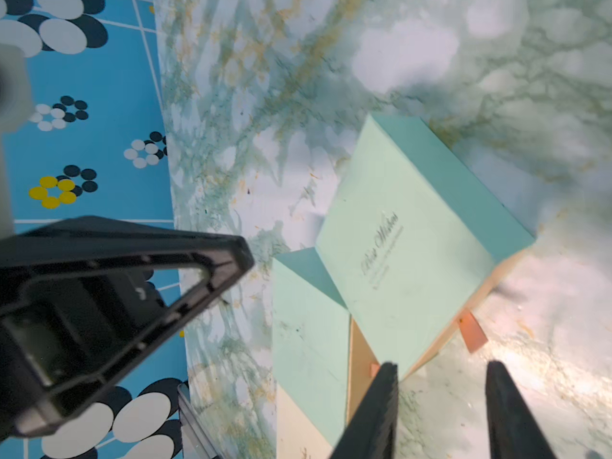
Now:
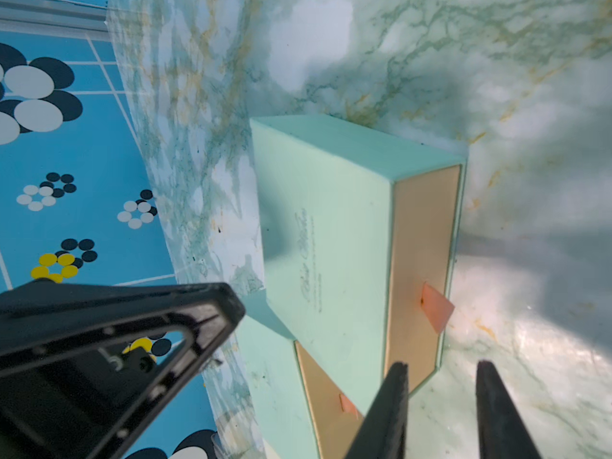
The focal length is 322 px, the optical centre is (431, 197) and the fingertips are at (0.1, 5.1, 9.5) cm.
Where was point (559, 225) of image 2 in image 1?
[610, 260]
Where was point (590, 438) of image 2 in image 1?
[600, 425]
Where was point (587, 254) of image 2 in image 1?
out of view
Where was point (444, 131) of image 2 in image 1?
[525, 165]
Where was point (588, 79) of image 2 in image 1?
out of view
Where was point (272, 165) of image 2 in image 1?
[367, 164]
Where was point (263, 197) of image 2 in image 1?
[348, 183]
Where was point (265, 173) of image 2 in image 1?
[356, 165]
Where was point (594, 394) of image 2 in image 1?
[611, 391]
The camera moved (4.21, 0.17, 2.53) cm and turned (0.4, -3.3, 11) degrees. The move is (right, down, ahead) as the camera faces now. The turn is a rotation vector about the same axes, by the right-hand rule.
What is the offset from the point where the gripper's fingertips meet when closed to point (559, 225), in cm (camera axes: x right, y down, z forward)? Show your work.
In image 1: (610, 260)
Lens distortion: small
Without the rotation = (610, 260) rotated by (-0.4, 3.3, -11) degrees = (645, 226)
Shift in x = 645 − 559 = 86 px
Pixels from centre = 645 − 431 = 214 px
Depth = (focal length × move right − pixels from centre × move ahead) / shift = (322 × 4.21 − 214 × 2.53) / 86 = (1355.62 − 541.42) / 86 = 814.2 / 86 = 9.5 cm
Right of the camera = (x − centre x) × depth / focal length = (559 − 431) × 9.5 / 322 = 3.8 cm
Down from the camera = (y − centre y) × depth / focal length = (225 − 197) × 9.5 / 322 = 0.8 cm
From the fingertips = (right, down, depth) − fingertips = (3.8, 0.8, 9.5) − (0.1, 5.1, 9.5) = (3.7, -4.3, 0.0) cm
If I closed now, would that point be between the fingertips? no
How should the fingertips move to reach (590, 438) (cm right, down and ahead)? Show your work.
In image 1: (600, 425)
Lens distortion: small
Without the rotation = (600, 425) rotated by (-0.4, 3.3, -11) degrees = (668, 397)
Shift in x = 668 − 590 = 78 px
Pixels from centre = 668 − 431 = 237 px
Depth = (focal length × move right − pixels from centre × move ahead) / shift = (322 × 4.21 − 237 × 2.53) / 78 = (1355.62 − 599.61) / 78 = 756.01 / 78 = 9.7 cm
Right of the camera ≈ 4.8 cm
Down from the camera ≈ 6.8 cm
From the fingertips = (right, down, depth) − fingertips = (4.8, 6.8, 9.7) − (0.1, 5.1, 9.5) = (4.7, 1.7, 0.2) cm
If I closed now, would that point be between the fingertips? maybe
